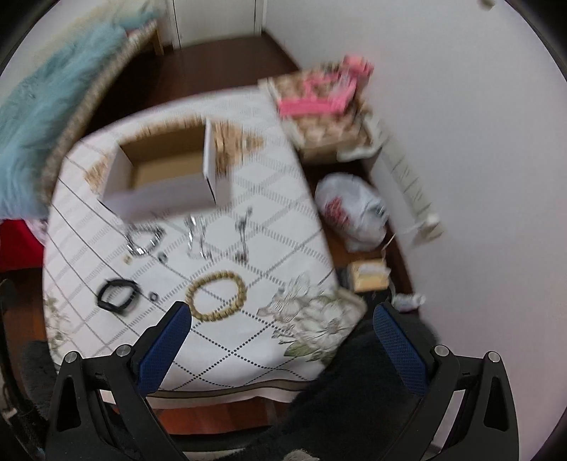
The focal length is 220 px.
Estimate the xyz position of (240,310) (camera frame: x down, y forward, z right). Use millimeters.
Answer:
(92, 279, -55)

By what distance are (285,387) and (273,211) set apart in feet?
0.878

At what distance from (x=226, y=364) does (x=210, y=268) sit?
5.28 inches

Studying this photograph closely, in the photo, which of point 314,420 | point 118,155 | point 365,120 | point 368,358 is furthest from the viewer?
point 365,120

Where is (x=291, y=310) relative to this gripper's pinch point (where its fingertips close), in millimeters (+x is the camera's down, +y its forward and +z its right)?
(57, 155, 12)

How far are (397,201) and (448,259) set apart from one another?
11.01 inches

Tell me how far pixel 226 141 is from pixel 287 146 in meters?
0.116

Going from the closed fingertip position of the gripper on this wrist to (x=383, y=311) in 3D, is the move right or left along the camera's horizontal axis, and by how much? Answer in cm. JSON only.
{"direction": "right", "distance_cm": 5.0}

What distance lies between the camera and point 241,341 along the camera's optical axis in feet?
0.868

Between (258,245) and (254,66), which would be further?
(254,66)

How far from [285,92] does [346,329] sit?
0.882m

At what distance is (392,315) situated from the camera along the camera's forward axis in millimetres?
91

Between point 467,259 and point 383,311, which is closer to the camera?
point 383,311

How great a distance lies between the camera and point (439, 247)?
0.530 meters

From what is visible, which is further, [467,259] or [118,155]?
[467,259]

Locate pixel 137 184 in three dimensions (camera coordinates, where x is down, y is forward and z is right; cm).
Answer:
(-10.2, 32.5, -26.2)

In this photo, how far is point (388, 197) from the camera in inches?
29.12

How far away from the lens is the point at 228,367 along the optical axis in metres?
0.251

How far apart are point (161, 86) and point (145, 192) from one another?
1.490 metres

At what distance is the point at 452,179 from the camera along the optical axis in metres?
0.431

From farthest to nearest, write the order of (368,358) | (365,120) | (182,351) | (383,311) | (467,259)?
1. (365,120)
2. (467,259)
3. (182,351)
4. (368,358)
5. (383,311)

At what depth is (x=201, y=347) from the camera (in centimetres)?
25.6

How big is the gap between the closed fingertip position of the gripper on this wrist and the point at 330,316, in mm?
181

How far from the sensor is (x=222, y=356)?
0.255 m

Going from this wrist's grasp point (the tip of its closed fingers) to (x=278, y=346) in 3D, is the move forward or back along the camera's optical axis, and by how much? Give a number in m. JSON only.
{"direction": "forward", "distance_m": 0.137}

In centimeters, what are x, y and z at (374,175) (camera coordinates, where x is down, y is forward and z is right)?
(-26.0, 78.7, 36.8)

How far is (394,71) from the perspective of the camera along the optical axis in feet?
1.527
